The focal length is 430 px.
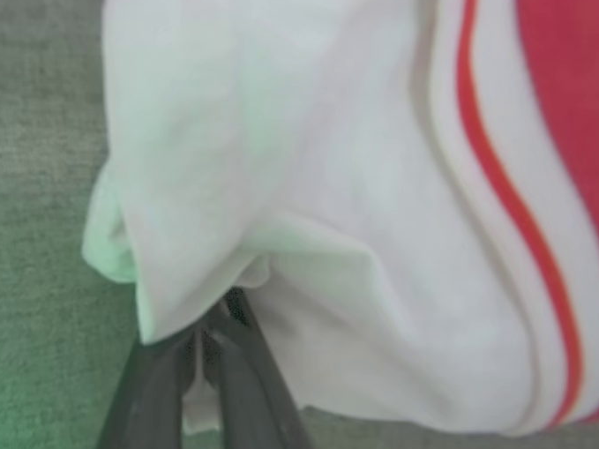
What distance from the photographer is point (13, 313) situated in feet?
0.25

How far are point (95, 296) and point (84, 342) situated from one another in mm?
10

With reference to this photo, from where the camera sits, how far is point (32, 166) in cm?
7.0

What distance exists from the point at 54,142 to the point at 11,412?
0.06 m

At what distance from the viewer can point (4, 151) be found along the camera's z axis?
0.07 m

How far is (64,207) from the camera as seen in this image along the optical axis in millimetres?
74

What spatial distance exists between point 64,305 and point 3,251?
16 mm

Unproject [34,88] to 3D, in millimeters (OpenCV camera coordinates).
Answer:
(-46, -24, 68)

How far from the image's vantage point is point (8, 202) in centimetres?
7.0

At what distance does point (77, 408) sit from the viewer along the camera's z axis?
0.08 metres

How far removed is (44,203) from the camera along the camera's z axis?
0.238 ft

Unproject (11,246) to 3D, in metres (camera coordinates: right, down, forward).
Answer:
(-0.053, 0.005, 0.072)

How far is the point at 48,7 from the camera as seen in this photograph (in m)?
0.07

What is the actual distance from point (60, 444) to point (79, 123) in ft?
0.22
